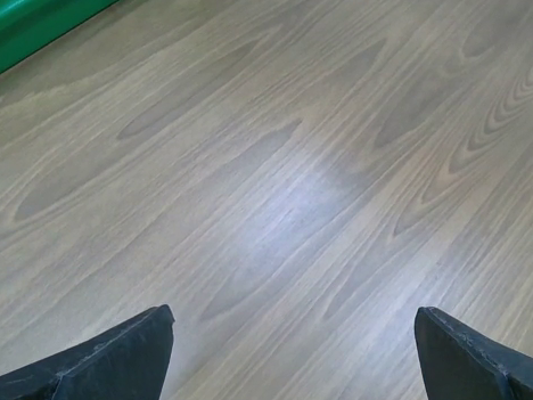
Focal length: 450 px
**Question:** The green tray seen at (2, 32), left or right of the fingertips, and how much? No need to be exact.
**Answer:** 21 centimeters left

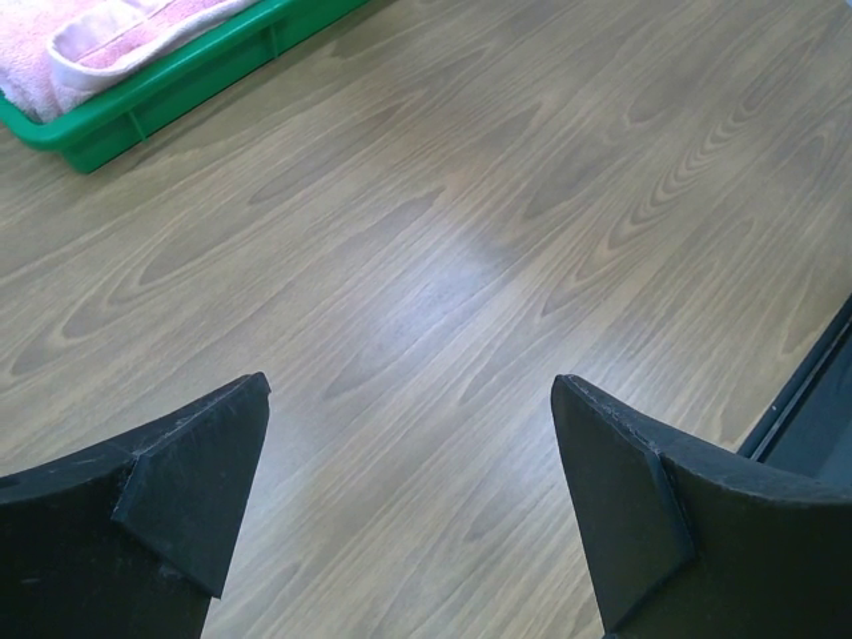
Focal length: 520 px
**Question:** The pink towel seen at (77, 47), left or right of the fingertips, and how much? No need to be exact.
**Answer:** 21 centimeters left

